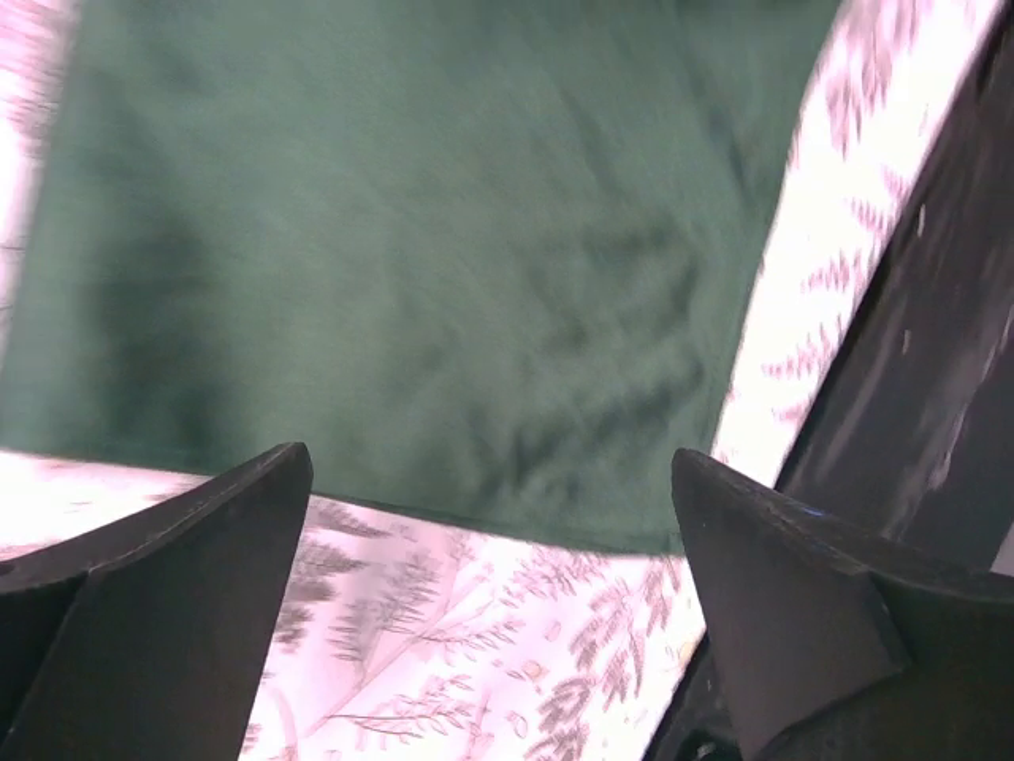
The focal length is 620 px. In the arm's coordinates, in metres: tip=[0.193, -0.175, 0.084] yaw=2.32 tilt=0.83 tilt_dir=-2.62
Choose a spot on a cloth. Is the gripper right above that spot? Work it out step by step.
Cloth: pixel (441, 244)
Spot straight below the gripper: (443, 423)
Error right in the image ≈ 0.000 m
Error up in the image ≈ 0.060 m
Image right, in the arm's axes = (cos(yaw), sin(yaw)) = (cos(2.32), sin(2.32)) = (-0.681, 0.732)
Image up, in the arm's axes = (-sin(yaw), cos(yaw)) = (-0.732, -0.681)
Move = error right * image right + error up * image up = 0.000 * (-0.681, 0.732) + 0.060 * (-0.732, -0.681) = (-0.044, -0.041) m
Goal = tip + move = (0.193, -0.175) + (-0.044, -0.041) = (0.149, -0.216) m
Distance to move = sqrt((-0.044)^2 + (-0.041)^2) = 0.060 m
Lined up (within 0.02 m)? 0.060 >= 0.02, so no
